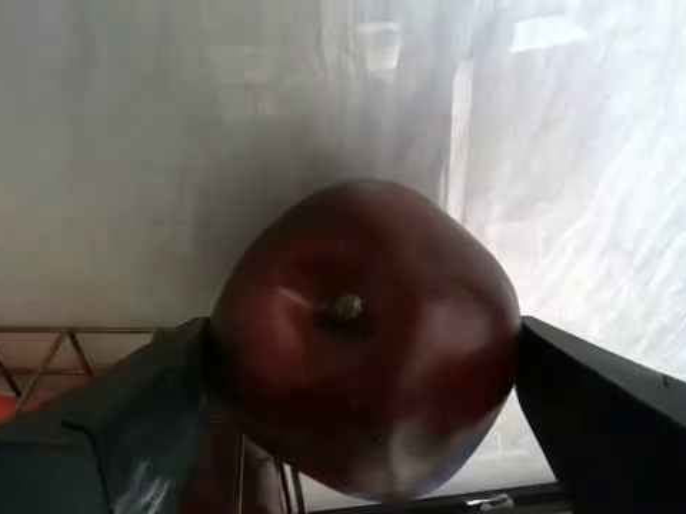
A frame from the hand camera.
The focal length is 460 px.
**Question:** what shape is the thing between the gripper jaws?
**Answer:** It's roundish, with slightly angular sides and a narrower bottom.

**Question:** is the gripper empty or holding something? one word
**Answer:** Holding

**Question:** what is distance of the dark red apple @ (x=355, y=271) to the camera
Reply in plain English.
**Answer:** Roughly 8.6 centimetres from the viewpoint.

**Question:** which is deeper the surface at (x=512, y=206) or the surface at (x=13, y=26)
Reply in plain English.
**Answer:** The surface at (x=512, y=206), it's more distant.

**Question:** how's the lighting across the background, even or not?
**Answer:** It's uneven, with the right side much brighter than the left.

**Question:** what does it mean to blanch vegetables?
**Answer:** Boil briefly, then chill in ice water

